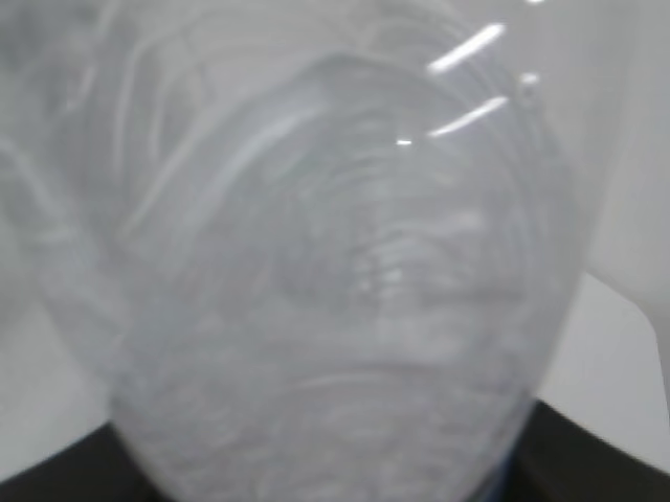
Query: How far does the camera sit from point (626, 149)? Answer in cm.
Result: approx. 41.1 centimeters
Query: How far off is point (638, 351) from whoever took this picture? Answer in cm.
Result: approx. 44.2 centimeters
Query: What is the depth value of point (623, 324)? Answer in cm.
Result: approx. 45.8 centimeters
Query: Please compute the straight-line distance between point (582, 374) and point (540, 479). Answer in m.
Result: approx. 0.376 meters
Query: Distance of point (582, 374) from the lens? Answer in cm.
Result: approx. 39.2 centimeters
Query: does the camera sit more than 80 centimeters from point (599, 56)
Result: no
